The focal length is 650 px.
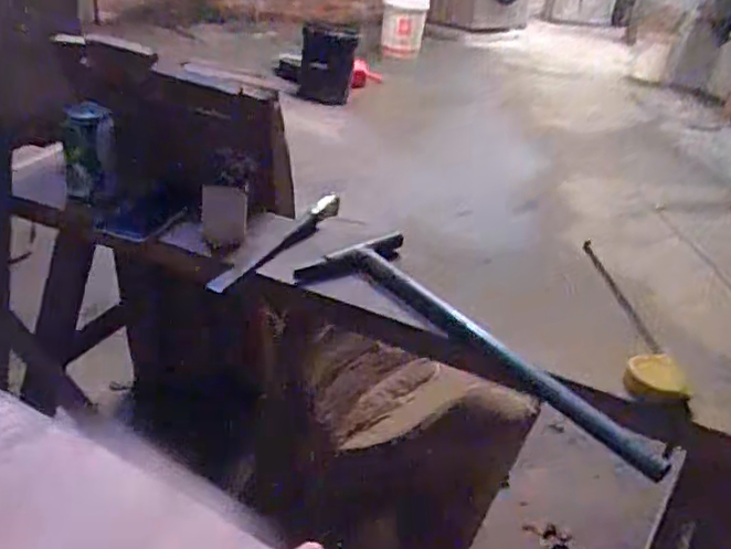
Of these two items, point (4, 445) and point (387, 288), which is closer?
point (4, 445)

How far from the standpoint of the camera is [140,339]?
2.504 feet

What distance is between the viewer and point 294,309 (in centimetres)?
72.0

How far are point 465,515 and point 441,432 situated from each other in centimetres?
14.7

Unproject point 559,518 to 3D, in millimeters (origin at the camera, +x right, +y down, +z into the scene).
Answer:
(324, 409, 1102)

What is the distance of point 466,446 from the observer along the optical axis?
2.711 feet

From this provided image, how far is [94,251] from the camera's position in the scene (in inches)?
31.17

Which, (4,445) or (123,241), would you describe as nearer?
(4,445)

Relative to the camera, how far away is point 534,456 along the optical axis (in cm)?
123.3

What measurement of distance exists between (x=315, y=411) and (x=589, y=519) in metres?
0.561

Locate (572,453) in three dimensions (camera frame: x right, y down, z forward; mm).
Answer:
(390, 338, 1243)

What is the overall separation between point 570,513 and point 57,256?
896 mm

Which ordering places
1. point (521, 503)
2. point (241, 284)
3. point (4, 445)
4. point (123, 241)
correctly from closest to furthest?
point (4, 445)
point (241, 284)
point (123, 241)
point (521, 503)

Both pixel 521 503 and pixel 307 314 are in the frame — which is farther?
pixel 521 503

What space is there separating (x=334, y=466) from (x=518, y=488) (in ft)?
1.591

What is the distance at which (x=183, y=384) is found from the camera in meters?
0.787

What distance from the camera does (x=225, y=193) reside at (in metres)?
0.758

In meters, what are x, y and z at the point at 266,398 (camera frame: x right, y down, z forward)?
(-0.123, 0.153, 0.801)

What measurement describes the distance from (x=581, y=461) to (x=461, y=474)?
0.468 metres

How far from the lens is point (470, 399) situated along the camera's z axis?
78.9 centimetres

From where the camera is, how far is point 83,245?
0.788 meters

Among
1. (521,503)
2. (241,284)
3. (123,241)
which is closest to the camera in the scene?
(241,284)

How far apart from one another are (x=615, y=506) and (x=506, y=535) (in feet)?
0.619
